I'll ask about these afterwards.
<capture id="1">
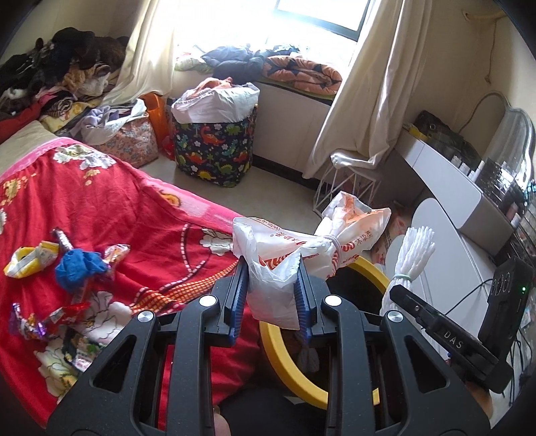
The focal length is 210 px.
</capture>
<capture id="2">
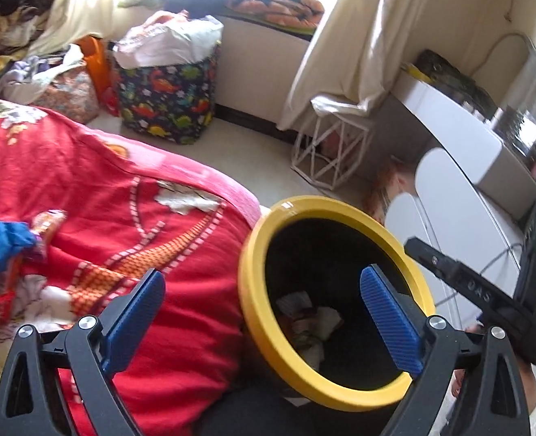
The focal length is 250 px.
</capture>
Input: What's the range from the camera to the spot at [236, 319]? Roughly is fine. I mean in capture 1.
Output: Looking through the camera, the spot at [236, 319] is about 8 centimeters away.
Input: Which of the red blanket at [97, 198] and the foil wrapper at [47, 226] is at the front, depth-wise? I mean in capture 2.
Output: Of the red blanket at [97, 198] and the foil wrapper at [47, 226], the lower depth value goes to the foil wrapper.
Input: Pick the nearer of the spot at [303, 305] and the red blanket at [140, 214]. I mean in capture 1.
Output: Of the red blanket at [140, 214] and the spot at [303, 305], the one nearer the lens is the spot at [303, 305].
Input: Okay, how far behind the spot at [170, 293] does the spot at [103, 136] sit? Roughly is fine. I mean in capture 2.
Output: The range offset of the spot at [103, 136] beyond the spot at [170, 293] is 12 centimeters.
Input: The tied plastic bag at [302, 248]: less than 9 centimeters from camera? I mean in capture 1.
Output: No.
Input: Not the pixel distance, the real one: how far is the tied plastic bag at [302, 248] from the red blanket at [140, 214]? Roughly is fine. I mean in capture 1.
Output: The real-world distance between the tied plastic bag at [302, 248] and the red blanket at [140, 214] is approximately 28 centimeters.
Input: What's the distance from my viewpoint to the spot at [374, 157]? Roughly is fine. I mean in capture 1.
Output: The camera's distance to the spot at [374, 157] comes out to 101 centimeters.
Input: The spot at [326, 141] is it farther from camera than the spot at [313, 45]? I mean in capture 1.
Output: No.
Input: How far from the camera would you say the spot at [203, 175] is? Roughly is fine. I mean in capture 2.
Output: The scene depth at the spot at [203, 175] is 34 centimeters.
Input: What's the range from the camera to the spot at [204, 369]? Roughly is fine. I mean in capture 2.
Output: The scene depth at the spot at [204, 369] is 19 centimeters.
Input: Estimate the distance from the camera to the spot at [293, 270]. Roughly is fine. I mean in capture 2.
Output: The distance from the camera to the spot at [293, 270] is 40 centimeters.
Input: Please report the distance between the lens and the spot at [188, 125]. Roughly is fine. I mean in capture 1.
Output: The z-distance from the camera to the spot at [188, 125] is 101 centimeters.
